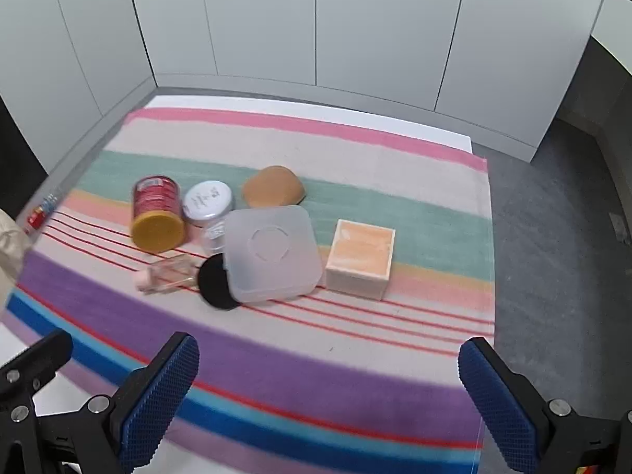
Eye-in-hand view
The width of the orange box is 5.0 cm.
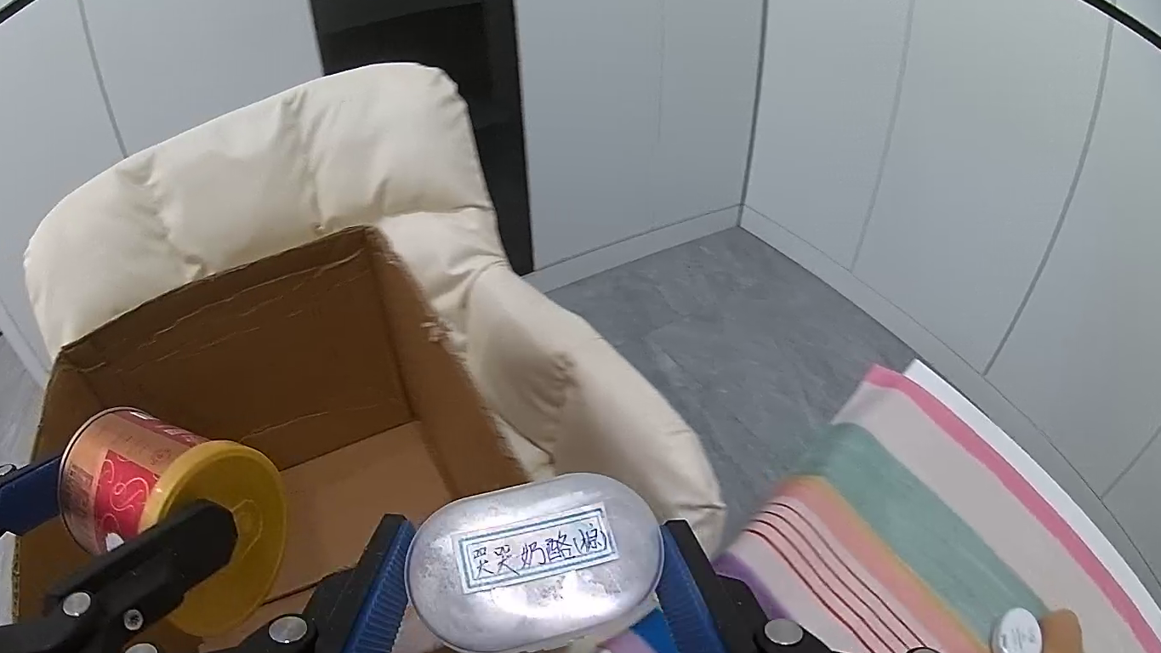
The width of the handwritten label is 1.3 cm.
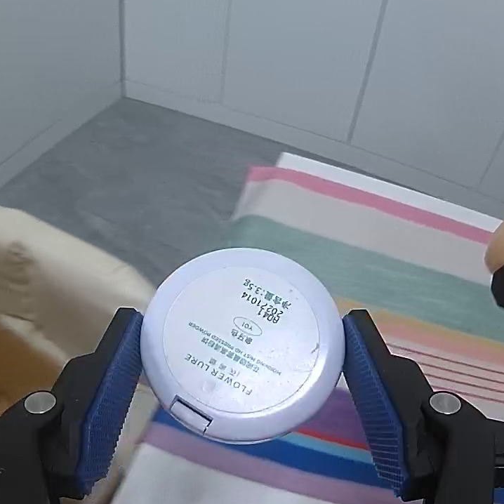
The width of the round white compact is 5.4 cm.
